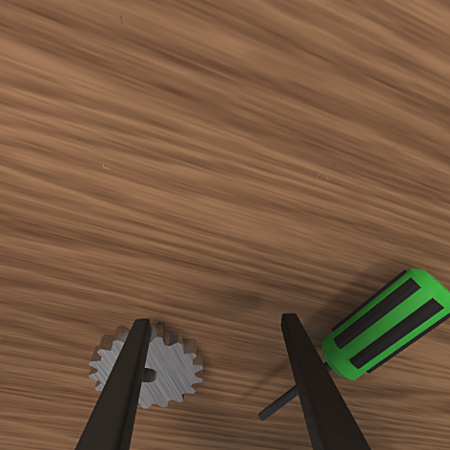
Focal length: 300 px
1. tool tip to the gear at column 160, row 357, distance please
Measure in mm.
35 mm
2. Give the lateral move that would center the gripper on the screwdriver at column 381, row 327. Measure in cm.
right by 6.7 cm
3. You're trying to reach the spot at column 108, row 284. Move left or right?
left
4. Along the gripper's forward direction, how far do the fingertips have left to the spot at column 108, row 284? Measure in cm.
1.1 cm
